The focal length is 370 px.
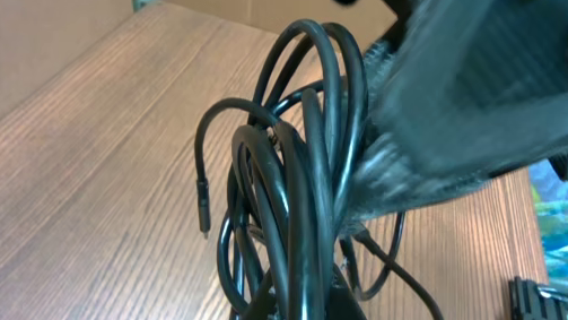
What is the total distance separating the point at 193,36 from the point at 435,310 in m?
0.628

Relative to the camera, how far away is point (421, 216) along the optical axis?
52.1 cm

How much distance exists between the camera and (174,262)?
1.460ft

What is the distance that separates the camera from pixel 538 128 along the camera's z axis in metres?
0.065

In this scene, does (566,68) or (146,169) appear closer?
(566,68)

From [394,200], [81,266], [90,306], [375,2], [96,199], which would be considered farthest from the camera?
[375,2]

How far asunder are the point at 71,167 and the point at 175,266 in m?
0.206

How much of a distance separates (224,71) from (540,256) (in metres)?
0.587

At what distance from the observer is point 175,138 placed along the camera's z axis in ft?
1.846

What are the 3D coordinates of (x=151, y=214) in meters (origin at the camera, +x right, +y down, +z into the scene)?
(-0.166, 0.068, 0.481)

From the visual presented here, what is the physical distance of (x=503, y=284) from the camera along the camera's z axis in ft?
1.531

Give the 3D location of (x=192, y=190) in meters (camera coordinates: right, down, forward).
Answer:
(-0.122, 0.041, 0.509)

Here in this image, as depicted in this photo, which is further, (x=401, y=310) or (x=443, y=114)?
(x=401, y=310)

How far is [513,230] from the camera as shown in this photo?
0.522 meters

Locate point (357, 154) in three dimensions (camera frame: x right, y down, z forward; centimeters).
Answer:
(1.9, -0.2, 9.4)

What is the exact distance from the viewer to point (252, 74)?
676mm

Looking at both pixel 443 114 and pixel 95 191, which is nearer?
pixel 443 114

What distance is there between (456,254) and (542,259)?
0.133 metres

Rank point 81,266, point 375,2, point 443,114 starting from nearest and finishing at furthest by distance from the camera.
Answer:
point 443,114 < point 81,266 < point 375,2

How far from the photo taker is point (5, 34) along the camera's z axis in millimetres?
516

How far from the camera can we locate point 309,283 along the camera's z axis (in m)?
0.074

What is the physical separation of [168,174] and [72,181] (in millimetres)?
118

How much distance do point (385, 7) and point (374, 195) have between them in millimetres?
650
